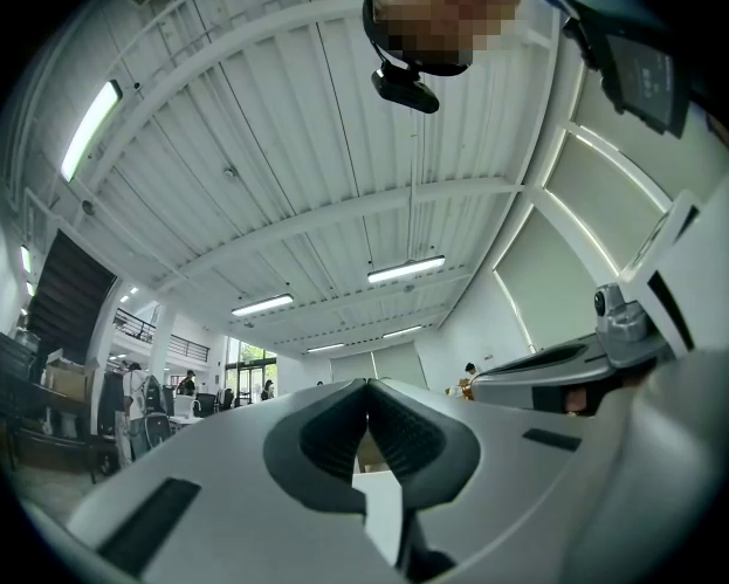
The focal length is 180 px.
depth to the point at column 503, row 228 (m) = 2.4
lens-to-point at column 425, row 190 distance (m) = 1.7
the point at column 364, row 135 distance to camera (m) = 1.2
